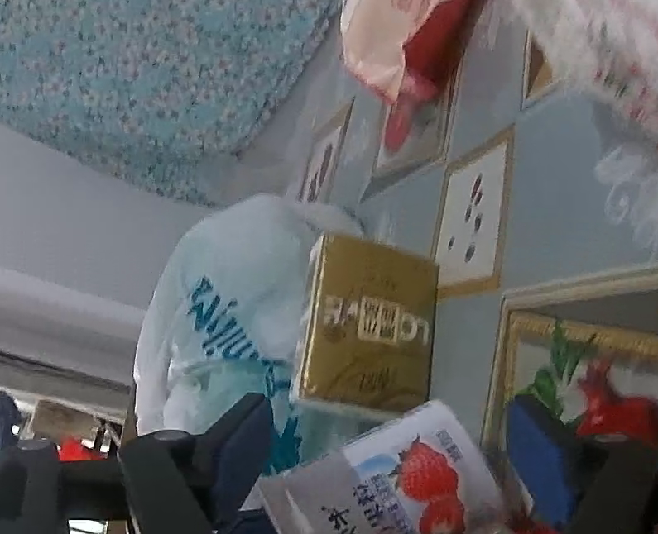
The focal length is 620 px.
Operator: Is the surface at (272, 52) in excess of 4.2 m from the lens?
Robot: no
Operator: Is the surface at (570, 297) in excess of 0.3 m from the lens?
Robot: no
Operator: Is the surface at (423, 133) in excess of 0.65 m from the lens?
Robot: no
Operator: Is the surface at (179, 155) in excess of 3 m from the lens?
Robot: no
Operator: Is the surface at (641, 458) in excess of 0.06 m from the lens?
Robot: yes
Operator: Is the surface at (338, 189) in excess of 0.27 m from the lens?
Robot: yes
